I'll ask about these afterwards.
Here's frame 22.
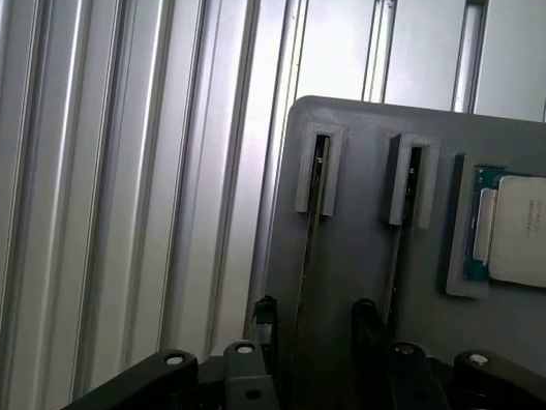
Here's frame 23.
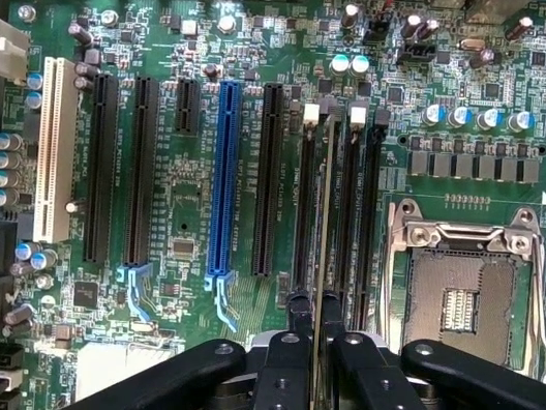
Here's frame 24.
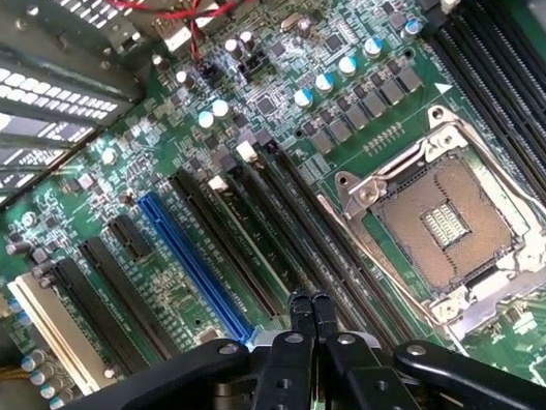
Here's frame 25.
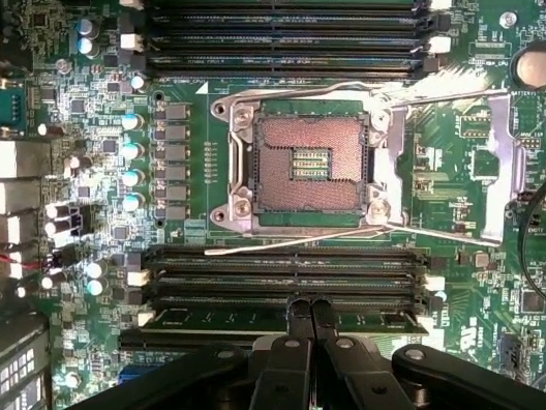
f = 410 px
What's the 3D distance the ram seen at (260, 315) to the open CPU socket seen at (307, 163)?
roughly 8.3cm
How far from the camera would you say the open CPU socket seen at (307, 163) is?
roughly 21.0cm
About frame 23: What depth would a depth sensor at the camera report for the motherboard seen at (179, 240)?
roughly 20.1cm
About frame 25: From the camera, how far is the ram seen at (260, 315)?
roughly 21.4cm
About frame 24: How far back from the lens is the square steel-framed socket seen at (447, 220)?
roughly 20.1cm
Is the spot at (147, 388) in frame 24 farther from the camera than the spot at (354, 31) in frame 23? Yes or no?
no
